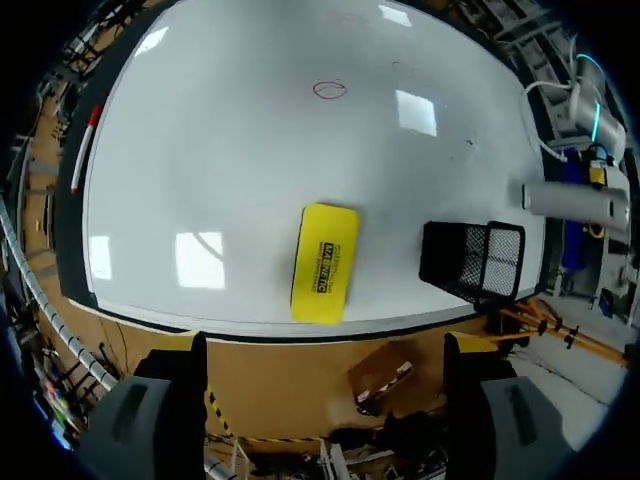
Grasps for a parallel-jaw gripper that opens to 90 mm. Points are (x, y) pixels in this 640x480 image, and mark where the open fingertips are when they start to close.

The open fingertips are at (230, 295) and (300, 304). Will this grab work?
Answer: No

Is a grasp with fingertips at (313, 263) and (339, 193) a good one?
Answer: No

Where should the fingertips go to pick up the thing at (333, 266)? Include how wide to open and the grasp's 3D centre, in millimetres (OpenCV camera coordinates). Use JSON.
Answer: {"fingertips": [[284, 259], [355, 267]], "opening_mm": 71, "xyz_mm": [-4, 18, 204]}

